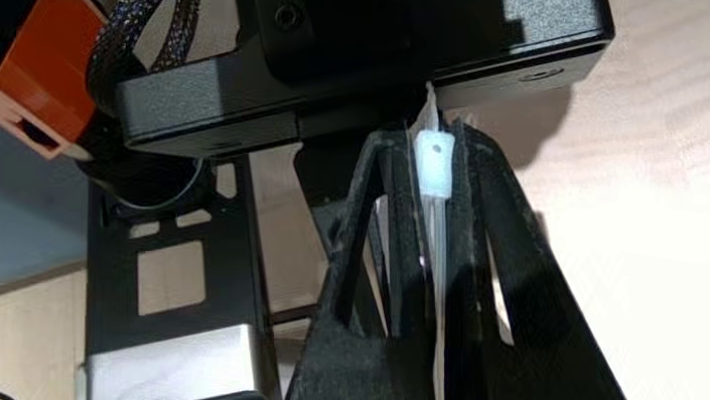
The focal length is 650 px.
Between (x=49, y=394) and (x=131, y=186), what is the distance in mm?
885

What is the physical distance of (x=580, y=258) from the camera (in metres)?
0.328

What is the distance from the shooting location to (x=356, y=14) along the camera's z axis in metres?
0.165

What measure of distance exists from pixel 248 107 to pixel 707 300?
0.245m

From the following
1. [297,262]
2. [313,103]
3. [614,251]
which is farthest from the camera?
[297,262]

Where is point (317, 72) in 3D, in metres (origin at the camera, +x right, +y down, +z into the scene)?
(-0.010, -0.034, 0.172)

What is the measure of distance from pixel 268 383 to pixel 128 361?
11.3cm

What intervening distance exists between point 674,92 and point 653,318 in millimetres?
124

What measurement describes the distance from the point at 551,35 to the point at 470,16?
0.021 m

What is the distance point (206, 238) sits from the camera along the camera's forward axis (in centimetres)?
55.1

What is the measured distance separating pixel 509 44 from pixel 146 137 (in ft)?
0.342

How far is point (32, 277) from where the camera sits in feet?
4.309

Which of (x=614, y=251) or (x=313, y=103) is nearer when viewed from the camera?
(x=313, y=103)

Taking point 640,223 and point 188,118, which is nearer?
point 188,118

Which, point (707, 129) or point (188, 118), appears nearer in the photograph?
point (188, 118)

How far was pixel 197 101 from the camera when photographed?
183 mm

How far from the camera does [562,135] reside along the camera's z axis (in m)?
0.353

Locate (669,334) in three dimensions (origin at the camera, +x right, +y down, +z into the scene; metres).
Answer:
(0.149, 0.063, 0.305)

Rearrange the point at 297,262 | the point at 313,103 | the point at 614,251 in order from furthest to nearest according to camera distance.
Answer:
the point at 297,262, the point at 614,251, the point at 313,103

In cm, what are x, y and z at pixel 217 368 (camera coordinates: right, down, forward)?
(-10.3, 12.5, 49.9)

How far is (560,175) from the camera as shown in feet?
1.135

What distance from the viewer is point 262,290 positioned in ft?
1.726

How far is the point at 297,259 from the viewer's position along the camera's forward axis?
1.187m
